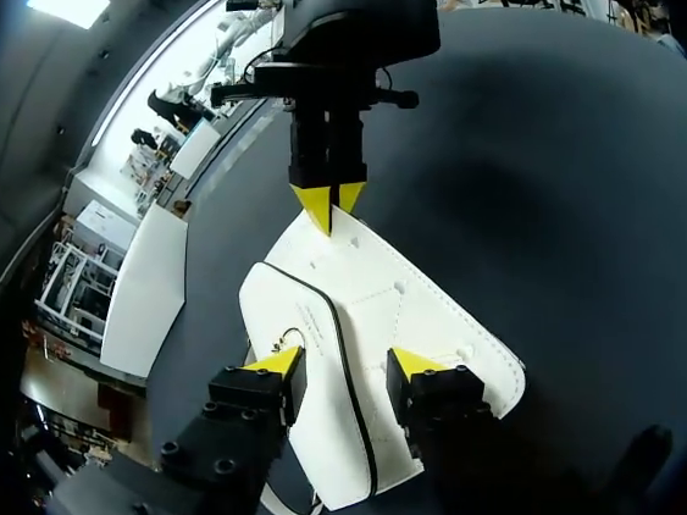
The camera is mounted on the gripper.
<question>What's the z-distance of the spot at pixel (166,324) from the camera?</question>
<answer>45.3 centimetres.</answer>
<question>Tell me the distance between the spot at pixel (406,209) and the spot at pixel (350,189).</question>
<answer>6.8 centimetres.</answer>
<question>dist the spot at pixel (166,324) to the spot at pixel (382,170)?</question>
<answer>52.4 centimetres.</answer>
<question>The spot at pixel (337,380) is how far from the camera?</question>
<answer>14.1 centimetres.</answer>
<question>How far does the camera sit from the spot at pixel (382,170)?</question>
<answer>27.1 centimetres.</answer>
